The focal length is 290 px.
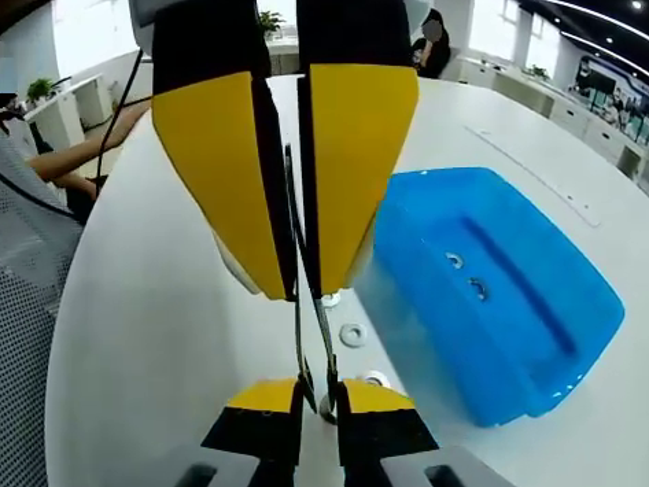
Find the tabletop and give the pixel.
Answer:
[158, 328]

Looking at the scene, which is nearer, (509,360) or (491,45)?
(509,360)

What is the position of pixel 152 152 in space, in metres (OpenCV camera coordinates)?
(-0.236, -0.127, 0.338)

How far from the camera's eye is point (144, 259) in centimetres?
19.4

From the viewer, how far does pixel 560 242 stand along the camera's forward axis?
15.6 centimetres

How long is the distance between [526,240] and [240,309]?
21.2cm

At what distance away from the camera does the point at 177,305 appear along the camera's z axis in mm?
168

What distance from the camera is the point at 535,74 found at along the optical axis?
3539mm

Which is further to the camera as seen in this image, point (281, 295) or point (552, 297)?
point (552, 297)

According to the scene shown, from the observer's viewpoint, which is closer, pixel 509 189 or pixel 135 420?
pixel 135 420

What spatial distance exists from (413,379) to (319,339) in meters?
0.06

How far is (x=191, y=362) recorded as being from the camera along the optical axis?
0.14 meters

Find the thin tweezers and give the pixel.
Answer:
(323,320)

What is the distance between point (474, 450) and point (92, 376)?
221 millimetres

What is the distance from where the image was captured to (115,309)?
15.9cm

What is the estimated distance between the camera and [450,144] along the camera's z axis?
1.241 ft

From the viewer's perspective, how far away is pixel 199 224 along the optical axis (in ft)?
0.74

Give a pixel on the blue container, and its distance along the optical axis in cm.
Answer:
[500, 313], 16.7 cm

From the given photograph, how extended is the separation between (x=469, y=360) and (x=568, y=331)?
4.33 inches

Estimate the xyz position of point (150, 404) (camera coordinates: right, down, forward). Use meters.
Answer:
(-0.094, 0.086, 0.118)
